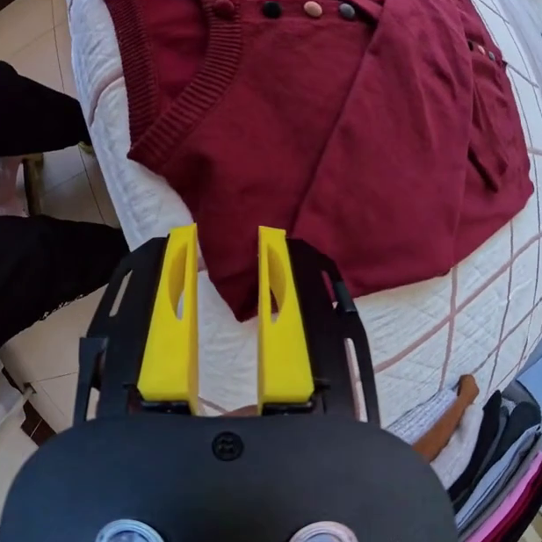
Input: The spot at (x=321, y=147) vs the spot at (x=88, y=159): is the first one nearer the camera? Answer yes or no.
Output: yes
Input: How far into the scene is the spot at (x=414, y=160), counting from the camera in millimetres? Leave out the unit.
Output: 189
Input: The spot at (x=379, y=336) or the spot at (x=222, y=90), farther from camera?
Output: spot at (x=379, y=336)
